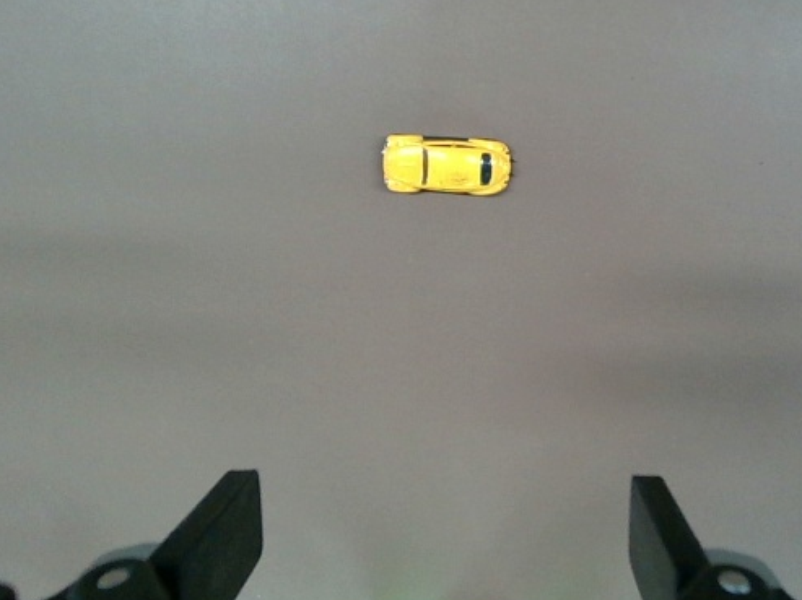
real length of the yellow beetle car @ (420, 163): 4 inches
